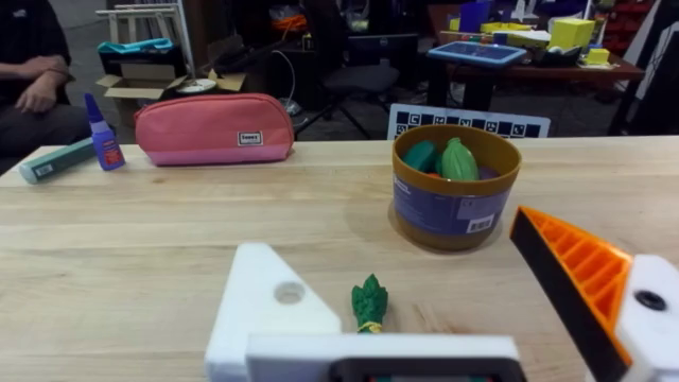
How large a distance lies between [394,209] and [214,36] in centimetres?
392.5

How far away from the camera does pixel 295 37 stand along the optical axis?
368.5 cm

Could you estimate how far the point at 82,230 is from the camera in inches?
18.26

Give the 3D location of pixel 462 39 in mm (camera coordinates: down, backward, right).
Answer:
(-736, -1832, 595)

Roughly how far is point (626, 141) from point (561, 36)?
3.505 feet

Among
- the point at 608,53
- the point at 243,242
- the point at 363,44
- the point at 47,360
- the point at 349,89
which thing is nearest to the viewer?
the point at 47,360

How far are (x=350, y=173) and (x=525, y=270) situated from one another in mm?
270

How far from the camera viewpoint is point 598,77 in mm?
1417

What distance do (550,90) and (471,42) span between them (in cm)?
245.1

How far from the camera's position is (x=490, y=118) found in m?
1.570

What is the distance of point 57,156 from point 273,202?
346mm

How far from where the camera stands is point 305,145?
2.149 feet

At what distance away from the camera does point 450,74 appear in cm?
151.6

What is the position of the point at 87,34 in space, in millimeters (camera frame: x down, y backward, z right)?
(-1875, -4512, -2909)

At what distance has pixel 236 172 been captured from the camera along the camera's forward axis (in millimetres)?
580

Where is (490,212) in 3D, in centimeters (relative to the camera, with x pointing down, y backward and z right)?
(1.8, -40.3, 16.1)

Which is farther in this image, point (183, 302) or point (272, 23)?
point (272, 23)

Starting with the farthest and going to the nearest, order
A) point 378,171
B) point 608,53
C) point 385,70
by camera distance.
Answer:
point 385,70 → point 608,53 → point 378,171

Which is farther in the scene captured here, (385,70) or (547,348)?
(385,70)

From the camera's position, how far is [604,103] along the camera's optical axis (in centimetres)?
332.1

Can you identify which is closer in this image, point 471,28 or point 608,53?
point 608,53

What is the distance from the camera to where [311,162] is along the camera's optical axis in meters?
0.606

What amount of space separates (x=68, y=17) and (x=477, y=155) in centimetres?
508.0
